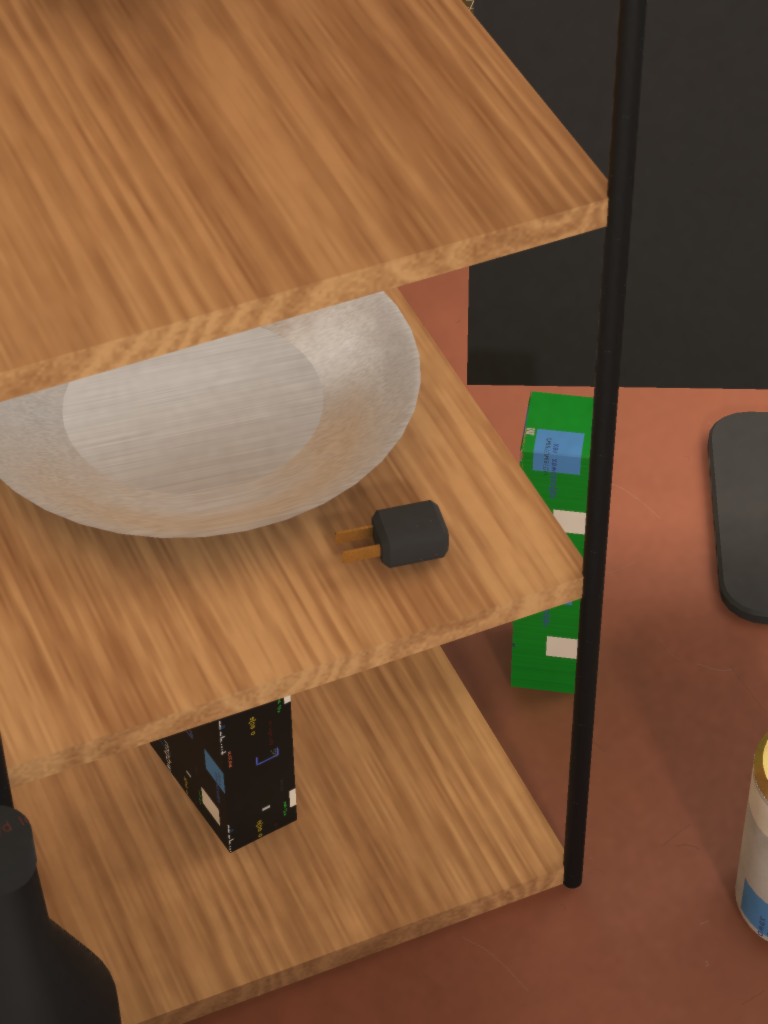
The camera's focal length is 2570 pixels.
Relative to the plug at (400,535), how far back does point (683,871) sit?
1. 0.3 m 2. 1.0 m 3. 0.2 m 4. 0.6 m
3
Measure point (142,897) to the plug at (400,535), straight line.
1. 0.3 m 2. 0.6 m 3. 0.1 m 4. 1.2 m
1
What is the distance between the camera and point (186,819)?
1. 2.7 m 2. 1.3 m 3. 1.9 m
2
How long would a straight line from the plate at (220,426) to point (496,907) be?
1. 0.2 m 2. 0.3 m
2
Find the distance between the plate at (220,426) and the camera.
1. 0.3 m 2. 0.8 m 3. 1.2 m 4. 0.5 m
3
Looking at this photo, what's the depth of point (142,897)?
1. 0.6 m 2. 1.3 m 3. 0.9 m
2
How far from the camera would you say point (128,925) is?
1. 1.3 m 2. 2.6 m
1
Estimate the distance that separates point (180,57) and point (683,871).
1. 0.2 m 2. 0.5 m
2
